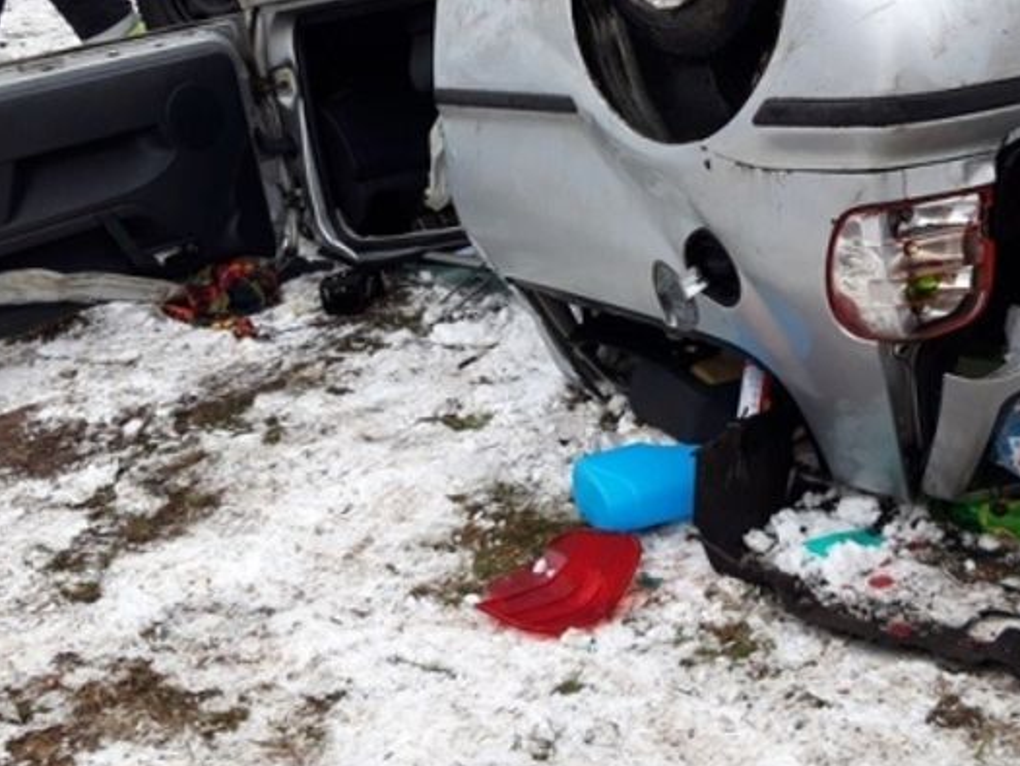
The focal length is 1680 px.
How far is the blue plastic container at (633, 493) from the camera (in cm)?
313.7
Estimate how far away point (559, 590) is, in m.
2.959
